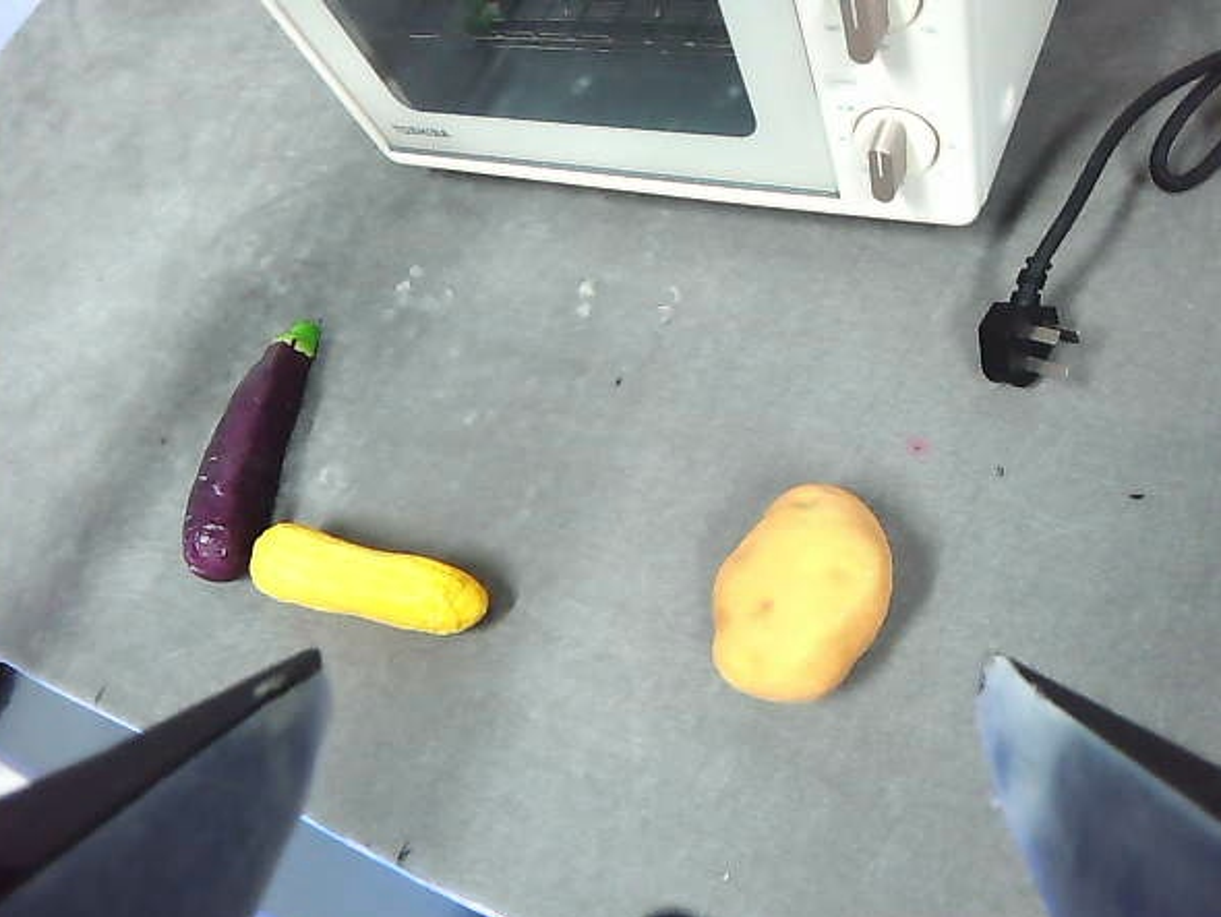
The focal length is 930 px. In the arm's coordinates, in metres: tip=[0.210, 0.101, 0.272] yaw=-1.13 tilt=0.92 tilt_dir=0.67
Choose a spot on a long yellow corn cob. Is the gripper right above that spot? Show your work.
Long yellow corn cob: pixel (369, 578)
Going straight down, the gripper lands at: (846, 896)
Error right in the picture ≈ -0.209 m
Error up in the picture ≈ 0.138 m
Picture right, in the arm's axes = (cos(yaw), sin(yaw)) = (cos(-1.13), sin(-1.13)) = (0.427, -0.904)
Picture up, in the arm's axes = (-sin(yaw), cos(yaw)) = (0.904, 0.427)
Move = error right × picture right + error up × picture up = -0.209 × (0.427, -0.904) + 0.138 × (0.904, 0.427) = (0.036, 0.248) m
Goal = tip + move = (0.210, 0.101) + (0.036, 0.248) = (0.246, 0.349) m
Distance to move = √(0.036² + 0.248²) = 0.251 m
Lined up (within 0.02 m)? 0.251 ≥ 0.02, so no
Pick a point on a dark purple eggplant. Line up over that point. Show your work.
Dark purple eggplant: pixel (245, 458)
Going straight down, the gripper lands at: (846, 896)
Error right in the picture ≈ -0.303 m
Error up in the picture ≈ 0.223 m
Picture right, in the arm's axes = (cos(yaw), sin(yaw)) = (cos(-1.13), sin(-1.13)) = (0.427, -0.904)
Picture up, in the arm's axes = (-sin(yaw), cos(yaw)) = (0.904, 0.427)
Move = error right × picture right + error up × picture up = -0.303 × (0.427, -0.904) + 0.223 × (0.904, 0.427) = (0.072, 0.369) m
Goal = tip + move = (0.210, 0.101) + (0.072, 0.369) = (0.282, 0.470) m
Distance to move = √(0.072² + 0.369²) = 0.376 m
Lined up before moving (within 0.02 m)? 0.376 ≥ 0.02, so no
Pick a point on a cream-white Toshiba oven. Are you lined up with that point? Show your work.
Cream-white Toshiba oven: pixel (683, 85)
Going straight down, the gripper lands at: (846, 896)
Error right in the picture ≈ -0.033 m
Error up in the picture ≈ 0.326 m
Picture right, in the arm's axes = (cos(yaw), sin(yaw)) = (cos(-1.13), sin(-1.13)) = (0.427, -0.904)
Picture up, in the arm's axes = (-sin(yaw), cos(yaw)) = (0.904, 0.427)
Move = error right × picture right + error up × picture up = -0.033 × (0.427, -0.904) + 0.326 × (0.904, 0.427) = (0.281, 0.169) m
Goal = tip + move = (0.210, 0.101) + (0.281, 0.169) = (0.491, 0.270) m
Distance to move = √(0.281² + 0.169²) = 0.328 m
Lined up (within 0.02 m)? 0.328 ≥ 0.02, so no
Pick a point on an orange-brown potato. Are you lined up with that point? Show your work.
Orange-brown potato: pixel (806, 590)
Going straight down, the gripper lands at: (846, 896)
Error right in the picture ≈ 0.000 m
Error up in the picture ≈ 0.100 m
Picture right, in the arm's axes = (cos(yaw), sin(yaw)) = (cos(-1.13), sin(-1.13)) = (0.427, -0.904)
Picture up, in the arm's axes = (-sin(yaw), cos(yaw)) = (0.904, 0.427)
Move = error right × picture right + error up × picture up = 0.000 × (0.427, -0.904) + 0.100 × (0.904, 0.427) = (0.090, 0.043) m
Goal = tip + move = (0.210, 0.101) + (0.090, 0.043) = (0.300, 0.144) m
Distance to move = √(0.090² + 0.043²) = 0.100 m
Lined up (within 0.02 m)? 0.100 ≥ 0.02, so no
